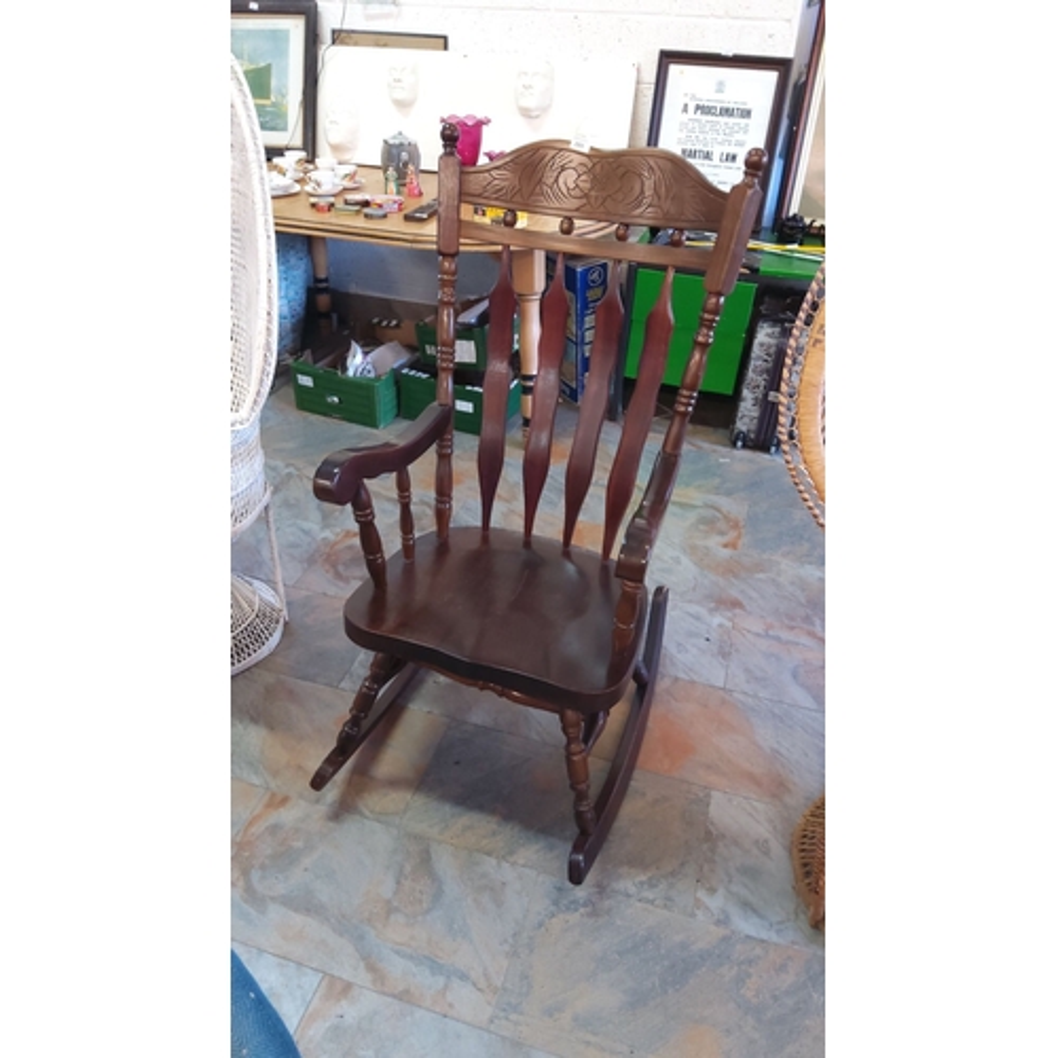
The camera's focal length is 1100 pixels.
The actual length of the wooden rocking chair @ (527, 576) is close to 1.16 m.
Width-wise, the wooden rocking chair @ (527, 576) comes in at 0.54 m.
